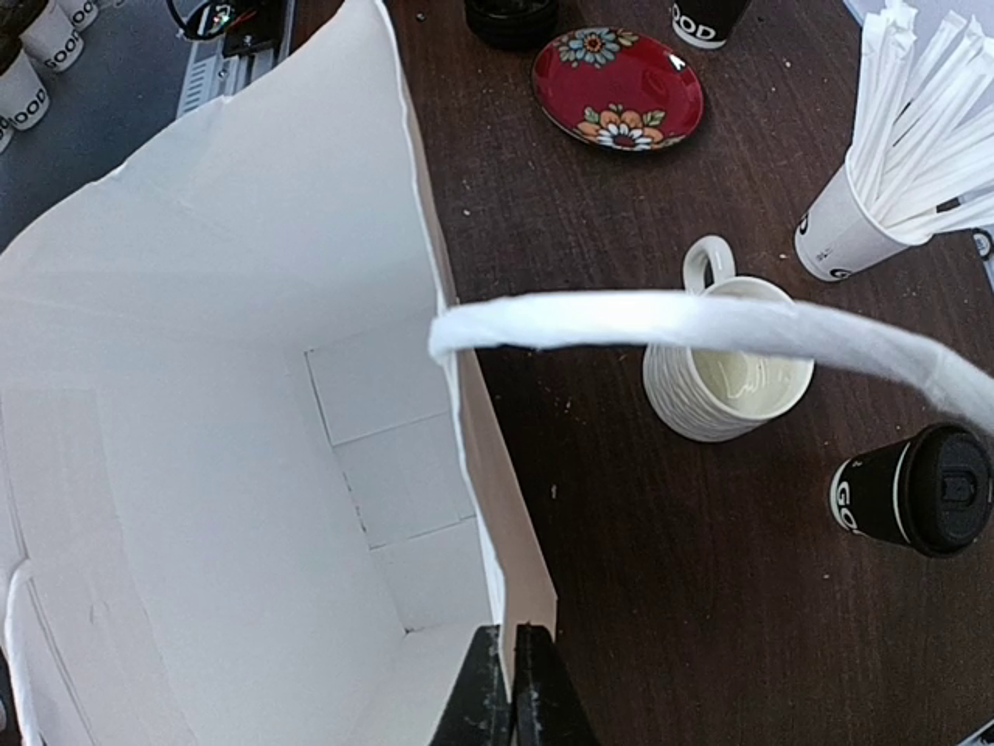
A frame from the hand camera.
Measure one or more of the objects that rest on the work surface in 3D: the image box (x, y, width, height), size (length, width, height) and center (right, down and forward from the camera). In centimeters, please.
1. red floral plate: [533, 26, 171, 125]; [15.3, 14.7, 1.6]; [11.1, -25.9, 42.3] cm

